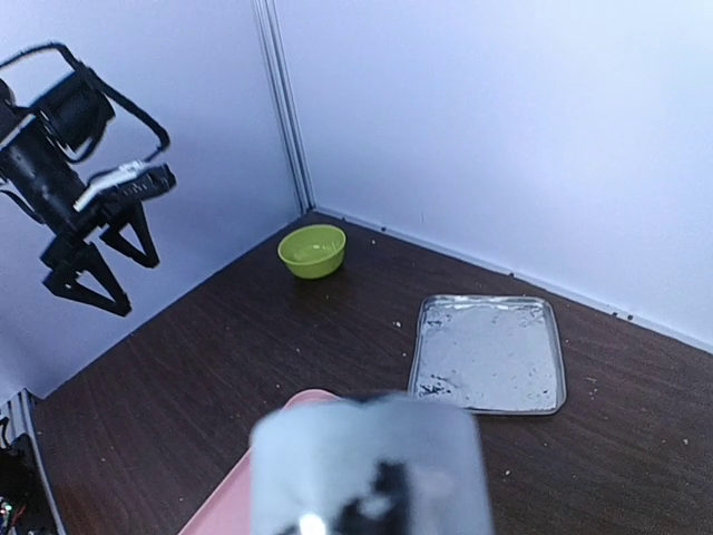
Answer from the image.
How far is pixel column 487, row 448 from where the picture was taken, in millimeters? ~352 mm
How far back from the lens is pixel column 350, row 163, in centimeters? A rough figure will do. ~72 cm
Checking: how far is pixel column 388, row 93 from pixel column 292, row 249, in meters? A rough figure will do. ~0.31 m
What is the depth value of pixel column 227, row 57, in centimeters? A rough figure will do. ~60 cm
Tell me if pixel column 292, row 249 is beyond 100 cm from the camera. no
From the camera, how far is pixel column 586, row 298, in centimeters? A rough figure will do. ~52 cm
